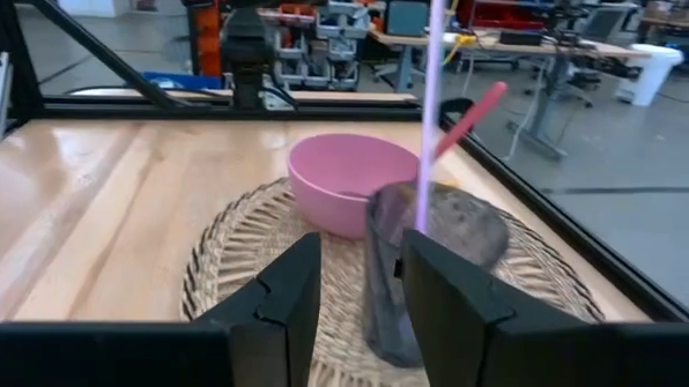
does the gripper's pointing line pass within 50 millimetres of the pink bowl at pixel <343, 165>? No
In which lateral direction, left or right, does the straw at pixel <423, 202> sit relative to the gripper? Right
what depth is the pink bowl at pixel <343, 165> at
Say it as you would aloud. Four hundred forty-nine millimetres
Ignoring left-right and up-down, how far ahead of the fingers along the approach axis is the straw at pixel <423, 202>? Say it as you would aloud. One hundred thirty-eight millimetres
